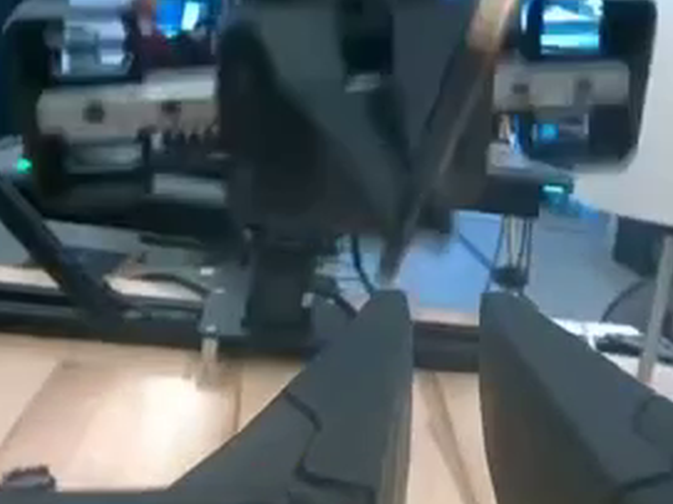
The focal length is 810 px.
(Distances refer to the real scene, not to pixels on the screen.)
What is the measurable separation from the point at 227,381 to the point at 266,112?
0.444 metres

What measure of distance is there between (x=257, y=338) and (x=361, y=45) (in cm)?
47.3

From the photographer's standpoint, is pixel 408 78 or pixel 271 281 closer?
pixel 408 78

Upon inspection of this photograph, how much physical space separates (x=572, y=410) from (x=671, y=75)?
50.4cm

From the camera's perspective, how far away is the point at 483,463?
1.785 feet

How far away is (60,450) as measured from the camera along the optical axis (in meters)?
0.495

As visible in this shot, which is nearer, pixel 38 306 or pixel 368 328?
pixel 368 328

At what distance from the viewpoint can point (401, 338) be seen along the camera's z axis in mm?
89

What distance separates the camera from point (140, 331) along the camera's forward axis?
671 mm

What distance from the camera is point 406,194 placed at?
0.570 ft

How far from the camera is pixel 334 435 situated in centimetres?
6.7

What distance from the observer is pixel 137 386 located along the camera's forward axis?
59.6 centimetres

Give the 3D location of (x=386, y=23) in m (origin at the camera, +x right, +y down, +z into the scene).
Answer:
(0.014, -0.063, 0.216)

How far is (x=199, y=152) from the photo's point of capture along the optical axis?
0.758 ft

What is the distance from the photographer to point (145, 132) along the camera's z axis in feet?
0.744

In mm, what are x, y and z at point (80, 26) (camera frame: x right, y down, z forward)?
(-67, -60, 210)

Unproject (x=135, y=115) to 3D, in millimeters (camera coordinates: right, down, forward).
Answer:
(-55, -38, 221)

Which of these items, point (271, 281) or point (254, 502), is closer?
point (254, 502)

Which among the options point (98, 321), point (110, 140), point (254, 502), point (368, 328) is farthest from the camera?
point (98, 321)

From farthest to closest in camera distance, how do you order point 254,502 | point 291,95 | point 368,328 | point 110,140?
point 110,140
point 291,95
point 368,328
point 254,502

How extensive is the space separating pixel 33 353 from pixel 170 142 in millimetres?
448

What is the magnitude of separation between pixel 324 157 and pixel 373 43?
4.5cm

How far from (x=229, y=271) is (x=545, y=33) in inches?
23.47
